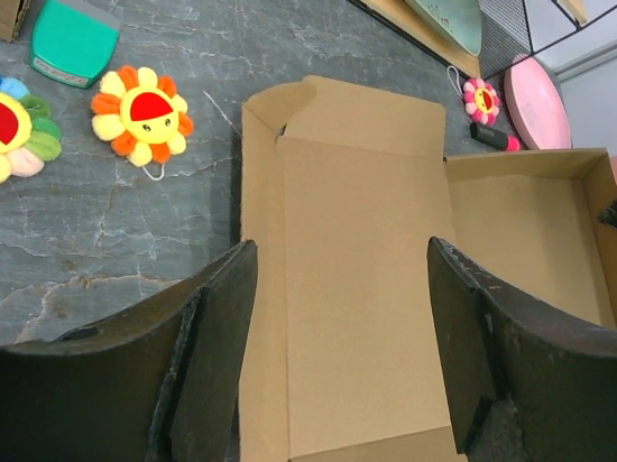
Input: Tell me the gap between the fingertips and the white label at (79, 81).
Output: 8.9 inches
Input: Euclidean distance, fingertips → the flower toy at (139, 108)?
Output: 8.1 inches
Input: Distance the end effector must still advance to draw even with the paper box at (351, 186)?
Output: 6.8 inches
Input: In which direction and by how much should the end effector translate sideways to align with the paper box at (351, 186)?
Output: 0.3 inches to the right
